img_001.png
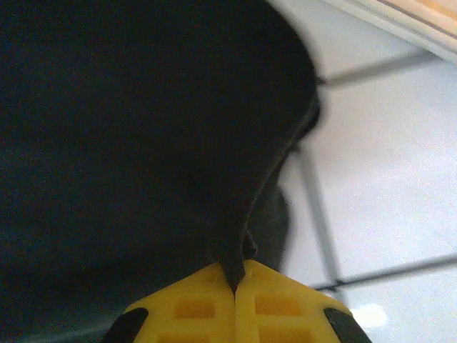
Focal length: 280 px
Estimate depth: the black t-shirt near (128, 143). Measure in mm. Looking through the camera, the black t-shirt near (128, 143) is about 138 mm away.
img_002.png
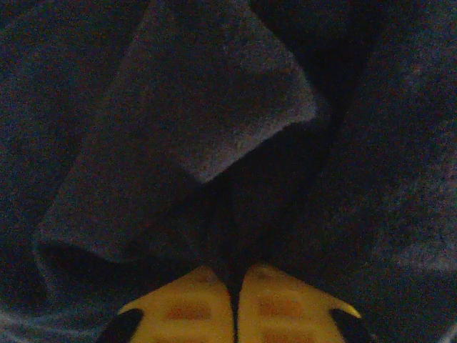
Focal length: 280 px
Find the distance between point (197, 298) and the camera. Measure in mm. The picture puts point (197, 298) at a depth of 69 mm.
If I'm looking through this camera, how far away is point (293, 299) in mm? In camera coordinates, point (293, 299) has a depth of 69 mm.
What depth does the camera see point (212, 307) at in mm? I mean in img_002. The distance between the lens and point (212, 307) is 65 mm.
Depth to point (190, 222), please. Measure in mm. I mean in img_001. The depth of point (190, 222) is 137 mm.
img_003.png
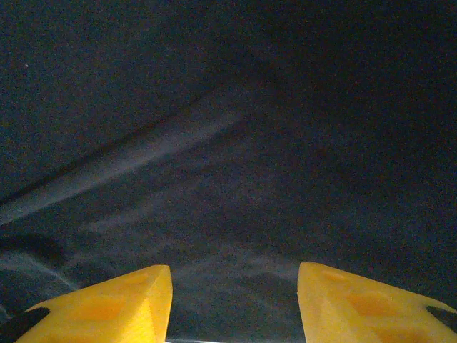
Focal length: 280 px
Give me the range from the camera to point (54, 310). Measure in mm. The depth at point (54, 310) is 62 mm.
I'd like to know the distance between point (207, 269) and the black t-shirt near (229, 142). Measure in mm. From point (207, 269) to the black t-shirt near (229, 142) it is 84 mm.
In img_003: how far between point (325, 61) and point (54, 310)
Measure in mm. Point (325, 61) and point (54, 310) sit about 145 mm from each other.
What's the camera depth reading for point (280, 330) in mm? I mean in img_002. Measured from the camera, point (280, 330) is 57 mm away.
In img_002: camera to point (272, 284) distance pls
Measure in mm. The camera is separated from point (272, 284) by 74 mm.
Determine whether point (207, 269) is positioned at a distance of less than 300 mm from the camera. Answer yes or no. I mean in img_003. Yes.
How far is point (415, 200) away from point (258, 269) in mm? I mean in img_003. The straight-line distance between point (415, 200) and point (258, 269) is 92 mm.
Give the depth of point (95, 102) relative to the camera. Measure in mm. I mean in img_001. Point (95, 102) appears at a camera distance of 139 mm.
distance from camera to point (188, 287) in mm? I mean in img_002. From the lens, point (188, 287) is about 73 mm away.
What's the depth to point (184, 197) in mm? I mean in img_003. Seen from the camera, point (184, 197) lies at a depth of 185 mm.
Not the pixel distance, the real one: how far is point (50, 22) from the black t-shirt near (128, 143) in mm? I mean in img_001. Straight-line distance, point (50, 22) to the black t-shirt near (128, 143): 71 mm.
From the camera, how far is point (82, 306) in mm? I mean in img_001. The distance between the lens and point (82, 306) is 146 mm.
